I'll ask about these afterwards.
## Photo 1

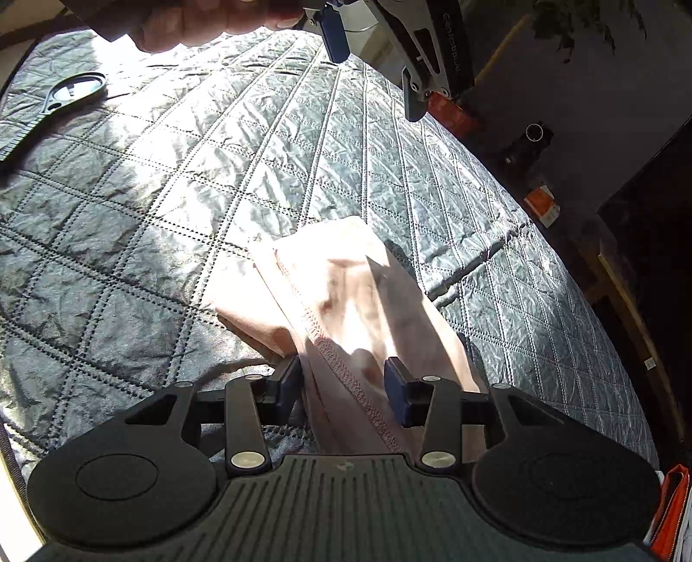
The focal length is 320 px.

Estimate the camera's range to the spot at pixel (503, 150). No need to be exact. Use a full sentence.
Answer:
The distance between the lens and the spot at pixel (503, 150) is 99 cm.
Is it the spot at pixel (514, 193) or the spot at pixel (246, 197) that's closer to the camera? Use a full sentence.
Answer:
Of the two, the spot at pixel (514, 193) and the spot at pixel (246, 197), the one nearest the camera is the spot at pixel (246, 197).
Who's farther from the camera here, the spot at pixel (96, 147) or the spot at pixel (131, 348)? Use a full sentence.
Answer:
Checking the spot at pixel (96, 147) against the spot at pixel (131, 348), the farther from the camera turns out to be the spot at pixel (96, 147).
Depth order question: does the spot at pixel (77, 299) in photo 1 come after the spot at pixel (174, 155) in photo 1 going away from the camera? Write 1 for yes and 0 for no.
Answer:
0
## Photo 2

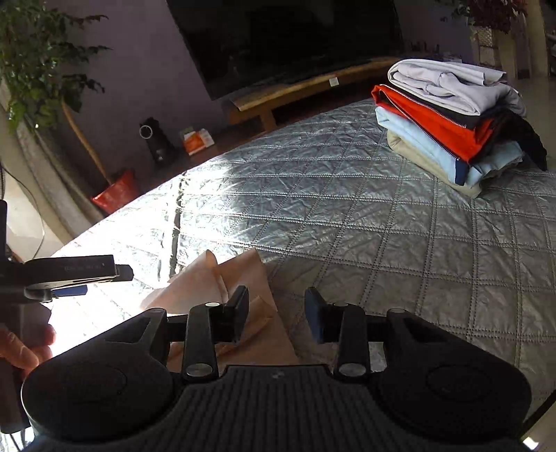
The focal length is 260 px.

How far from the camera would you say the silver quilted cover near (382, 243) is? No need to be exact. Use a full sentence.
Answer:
The distance between the lens and the silver quilted cover near (382, 243) is 25 cm.
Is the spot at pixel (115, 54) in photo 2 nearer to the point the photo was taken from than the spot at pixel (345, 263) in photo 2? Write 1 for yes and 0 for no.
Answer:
0
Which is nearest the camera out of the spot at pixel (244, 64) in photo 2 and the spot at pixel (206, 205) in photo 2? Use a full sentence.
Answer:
Of the spot at pixel (244, 64) in photo 2 and the spot at pixel (206, 205) in photo 2, the one in front from the camera's view is the spot at pixel (206, 205) in photo 2.
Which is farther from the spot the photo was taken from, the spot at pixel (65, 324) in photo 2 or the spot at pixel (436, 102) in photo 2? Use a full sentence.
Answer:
Of the spot at pixel (65, 324) in photo 2 and the spot at pixel (436, 102) in photo 2, the one sitting further away is the spot at pixel (65, 324) in photo 2.
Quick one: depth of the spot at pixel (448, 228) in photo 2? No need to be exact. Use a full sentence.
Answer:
The spot at pixel (448, 228) in photo 2 is at a depth of 23 cm.
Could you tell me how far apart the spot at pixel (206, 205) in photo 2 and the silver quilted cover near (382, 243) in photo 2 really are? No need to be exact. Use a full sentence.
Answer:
Measured in 3D, the distance from the spot at pixel (206, 205) in photo 2 to the silver quilted cover near (382, 243) in photo 2 is 30 cm.
